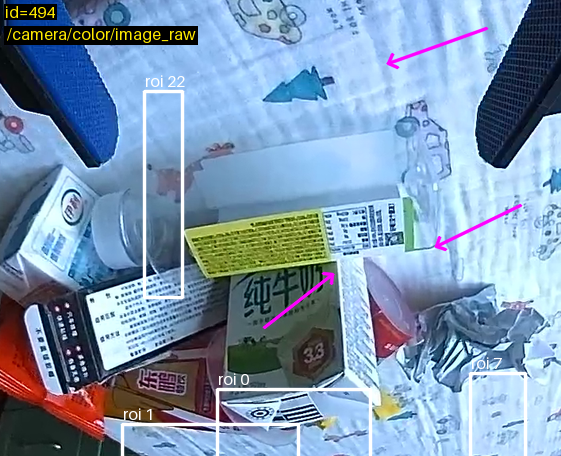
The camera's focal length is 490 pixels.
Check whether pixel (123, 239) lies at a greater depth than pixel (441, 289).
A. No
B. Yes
A. No
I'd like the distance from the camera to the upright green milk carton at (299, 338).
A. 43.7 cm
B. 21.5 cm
B. 21.5 cm
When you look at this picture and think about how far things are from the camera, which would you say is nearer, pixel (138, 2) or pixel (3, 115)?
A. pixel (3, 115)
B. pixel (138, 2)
B. pixel (138, 2)
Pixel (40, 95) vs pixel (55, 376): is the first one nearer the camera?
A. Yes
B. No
A. Yes
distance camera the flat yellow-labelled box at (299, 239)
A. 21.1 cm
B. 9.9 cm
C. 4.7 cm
A. 21.1 cm
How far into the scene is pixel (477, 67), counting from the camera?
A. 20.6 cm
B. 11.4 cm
A. 20.6 cm
